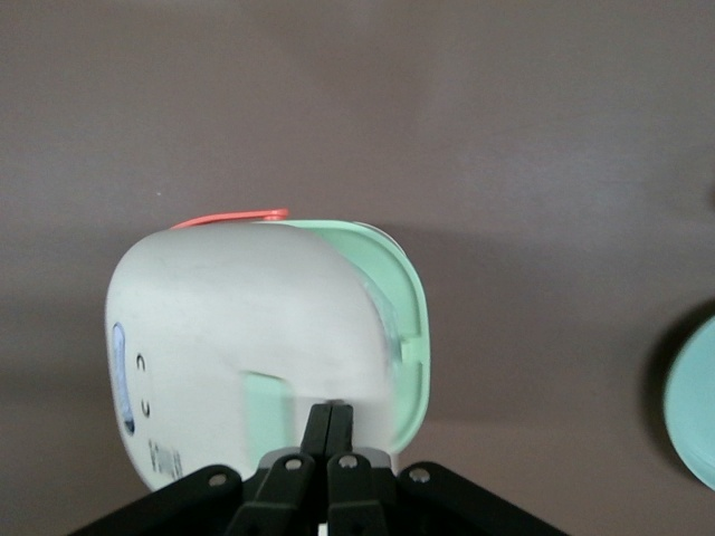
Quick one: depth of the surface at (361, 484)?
Approximately 97 mm.
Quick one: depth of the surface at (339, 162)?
Approximately 400 mm.
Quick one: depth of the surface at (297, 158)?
Approximately 403 mm.
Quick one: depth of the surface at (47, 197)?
Approximately 429 mm.
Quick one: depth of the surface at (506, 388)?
Approximately 413 mm.
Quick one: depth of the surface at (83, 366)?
Approximately 451 mm.
